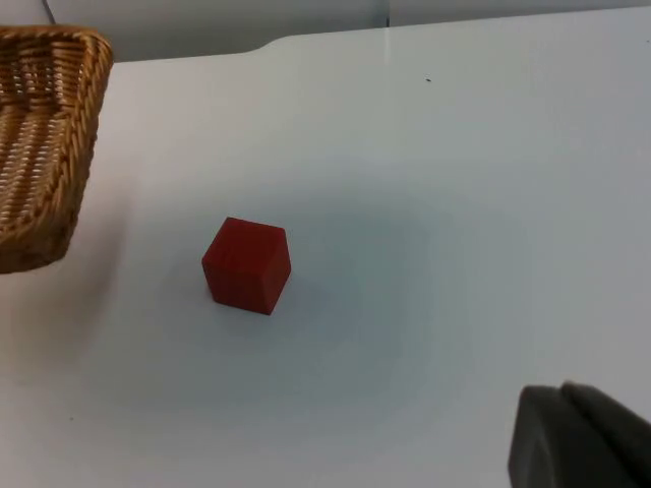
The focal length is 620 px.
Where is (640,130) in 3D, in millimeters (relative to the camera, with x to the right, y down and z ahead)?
(302, -126, 598)

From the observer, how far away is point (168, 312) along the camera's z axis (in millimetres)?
496

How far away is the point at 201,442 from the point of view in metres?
0.421

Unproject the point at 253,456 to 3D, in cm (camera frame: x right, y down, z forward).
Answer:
(-4.7, 12.9, 41.2)

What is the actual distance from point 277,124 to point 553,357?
0.363 meters

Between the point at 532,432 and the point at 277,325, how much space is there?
37.8 centimetres

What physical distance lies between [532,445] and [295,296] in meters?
0.392

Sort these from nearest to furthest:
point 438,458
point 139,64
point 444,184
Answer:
point 438,458 → point 444,184 → point 139,64

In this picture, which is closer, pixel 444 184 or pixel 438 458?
pixel 438 458

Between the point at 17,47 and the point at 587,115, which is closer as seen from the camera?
the point at 17,47

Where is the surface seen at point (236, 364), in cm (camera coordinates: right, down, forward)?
(-6.5, 7.6, 45.9)

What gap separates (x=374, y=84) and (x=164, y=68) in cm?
25.1

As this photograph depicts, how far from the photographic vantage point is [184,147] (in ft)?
2.078

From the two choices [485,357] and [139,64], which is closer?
[485,357]

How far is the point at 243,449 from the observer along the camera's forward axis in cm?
41.5

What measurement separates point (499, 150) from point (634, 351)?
233 millimetres

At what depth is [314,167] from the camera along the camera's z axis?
1.968 feet

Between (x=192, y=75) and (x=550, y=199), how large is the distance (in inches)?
16.64

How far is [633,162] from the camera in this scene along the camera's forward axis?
1.872 ft

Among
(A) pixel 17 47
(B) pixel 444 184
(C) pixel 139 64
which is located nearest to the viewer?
(A) pixel 17 47

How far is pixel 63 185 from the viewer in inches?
15.30

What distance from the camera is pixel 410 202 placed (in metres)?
0.558

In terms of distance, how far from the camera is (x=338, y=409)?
429 mm
